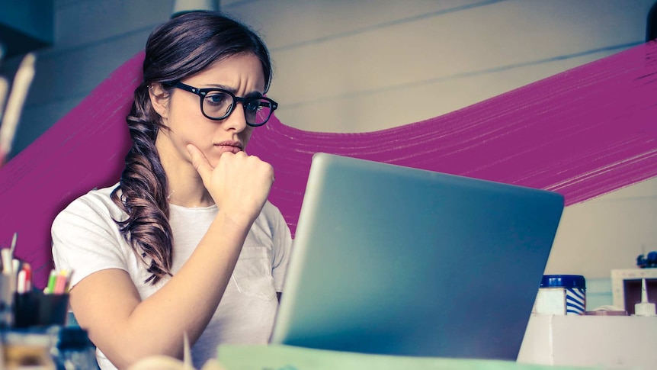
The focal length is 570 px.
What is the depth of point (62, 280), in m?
0.540
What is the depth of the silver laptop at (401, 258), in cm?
65.4
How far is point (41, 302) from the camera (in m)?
0.505
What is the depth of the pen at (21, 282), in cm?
51.8
